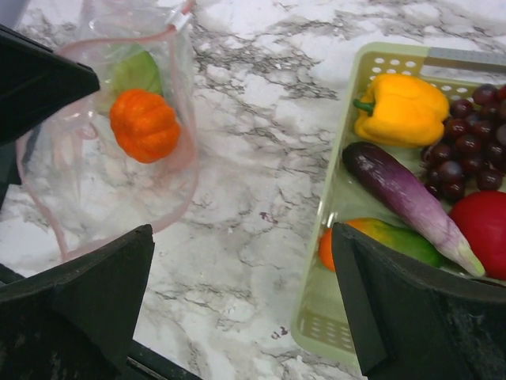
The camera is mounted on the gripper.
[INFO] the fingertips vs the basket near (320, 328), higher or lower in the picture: higher
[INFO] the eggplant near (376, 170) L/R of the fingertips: right
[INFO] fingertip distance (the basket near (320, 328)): 0.201 m
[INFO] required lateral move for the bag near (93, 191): left
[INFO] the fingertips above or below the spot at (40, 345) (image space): above
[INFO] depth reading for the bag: 0.439 m
